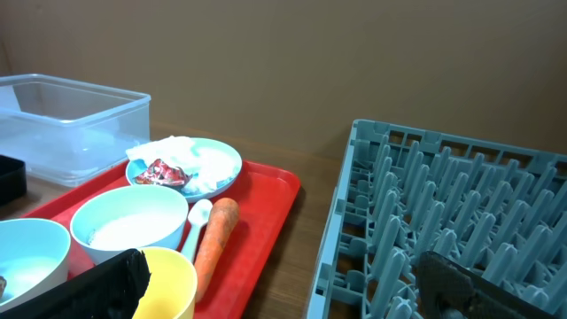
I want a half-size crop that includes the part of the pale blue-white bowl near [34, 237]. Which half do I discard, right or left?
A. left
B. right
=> B
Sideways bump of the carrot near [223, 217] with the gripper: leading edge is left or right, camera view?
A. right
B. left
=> B
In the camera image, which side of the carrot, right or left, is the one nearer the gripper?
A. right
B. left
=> A
